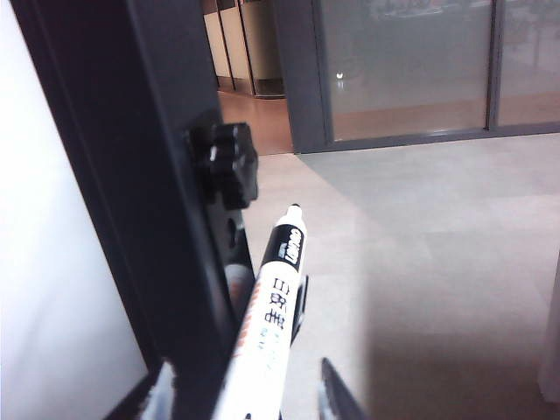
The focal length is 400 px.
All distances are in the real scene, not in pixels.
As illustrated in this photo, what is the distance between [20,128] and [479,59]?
2881mm

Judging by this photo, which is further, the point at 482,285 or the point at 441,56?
the point at 441,56

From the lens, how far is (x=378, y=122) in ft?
9.004

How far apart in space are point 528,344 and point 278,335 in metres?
1.309

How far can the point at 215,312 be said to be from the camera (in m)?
0.114

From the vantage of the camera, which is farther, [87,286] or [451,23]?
[451,23]

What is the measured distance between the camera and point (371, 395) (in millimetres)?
1083

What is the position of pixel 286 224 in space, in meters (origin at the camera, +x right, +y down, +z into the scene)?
(0.001, 0.007, 0.165)

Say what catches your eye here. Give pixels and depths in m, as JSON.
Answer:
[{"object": "ribbed black knob", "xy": [225, 164], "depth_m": 0.100}, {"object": "matte black metal frame post", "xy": [131, 176], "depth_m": 0.096}]

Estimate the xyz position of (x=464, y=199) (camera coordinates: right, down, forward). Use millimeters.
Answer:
(901, -49, 2010)

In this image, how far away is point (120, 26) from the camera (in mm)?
82

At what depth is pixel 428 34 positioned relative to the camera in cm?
248.1

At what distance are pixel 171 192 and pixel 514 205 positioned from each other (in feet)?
6.923

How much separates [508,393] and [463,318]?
0.283m

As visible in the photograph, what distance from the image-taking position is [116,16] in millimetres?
82

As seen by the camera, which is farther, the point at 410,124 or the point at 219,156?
the point at 410,124

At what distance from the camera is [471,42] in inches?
97.46

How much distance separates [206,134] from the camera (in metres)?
0.100
